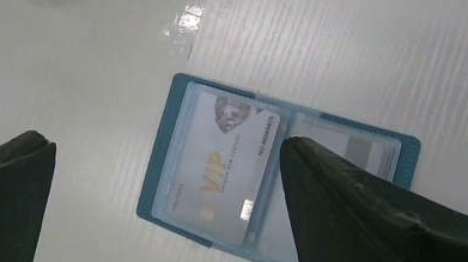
The side-to-side move that centers the gripper on the card holder at (212, 188) is 27 millimeters to the right.
The card holder at (212, 188) lies ahead of the gripper tips, along the gripper axis, by 59 millimeters.
